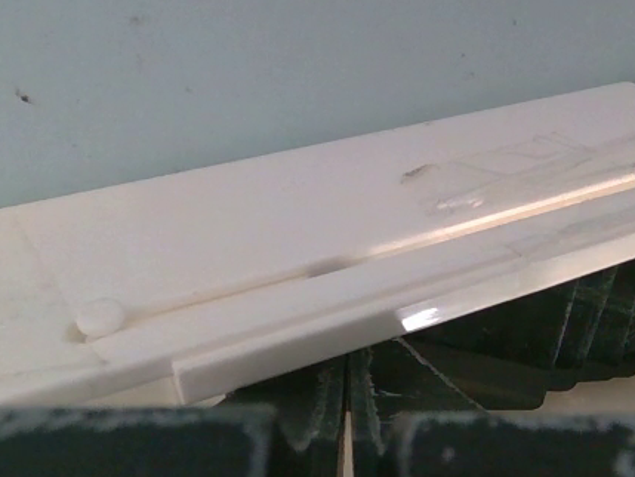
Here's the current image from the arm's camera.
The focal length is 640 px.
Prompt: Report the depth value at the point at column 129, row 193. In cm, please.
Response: 12.7

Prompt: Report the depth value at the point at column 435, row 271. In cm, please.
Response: 9.5

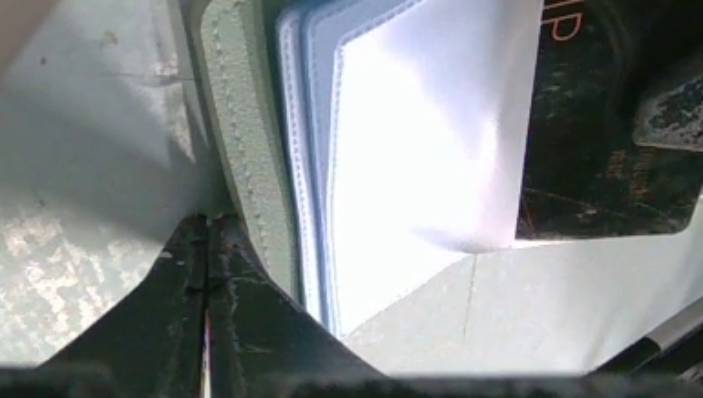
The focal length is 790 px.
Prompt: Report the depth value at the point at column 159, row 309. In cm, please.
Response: 9.4

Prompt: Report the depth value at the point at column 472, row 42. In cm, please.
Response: 14.8

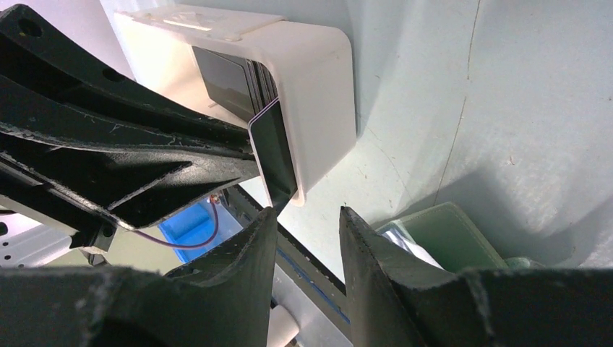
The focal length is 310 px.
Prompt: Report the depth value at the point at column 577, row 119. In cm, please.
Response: 11.5

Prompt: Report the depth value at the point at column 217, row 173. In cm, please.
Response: 15.9

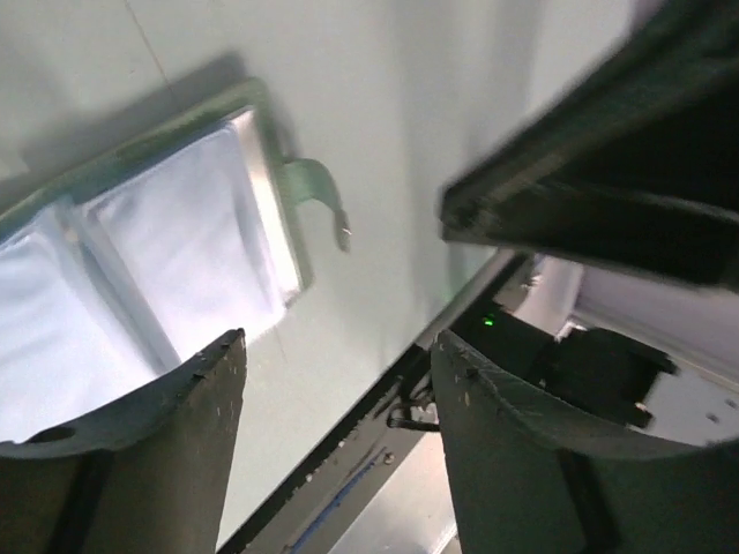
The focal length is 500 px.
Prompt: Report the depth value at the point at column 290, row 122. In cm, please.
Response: 19.7

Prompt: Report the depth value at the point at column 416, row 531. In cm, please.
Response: 60.6

